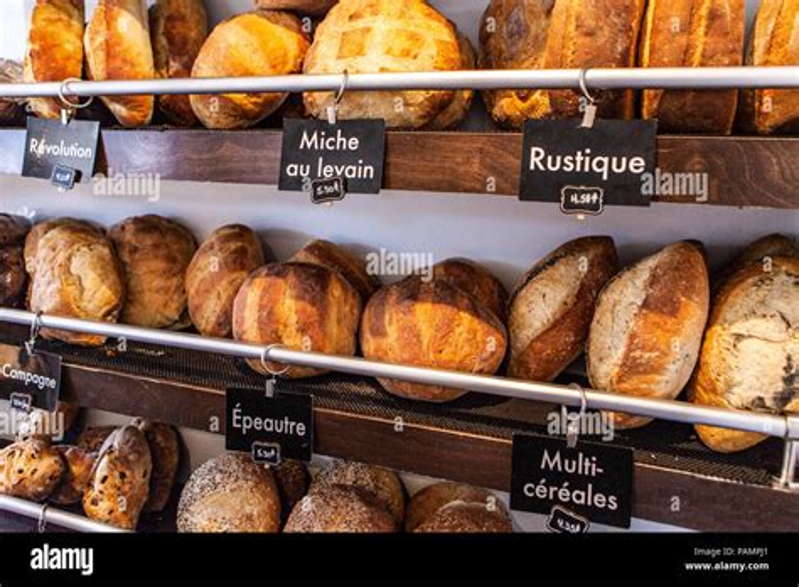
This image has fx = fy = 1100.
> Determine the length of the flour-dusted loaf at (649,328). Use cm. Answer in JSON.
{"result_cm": 24}
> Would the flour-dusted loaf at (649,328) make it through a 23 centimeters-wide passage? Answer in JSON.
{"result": true}
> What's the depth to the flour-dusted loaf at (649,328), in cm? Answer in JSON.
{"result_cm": 133}
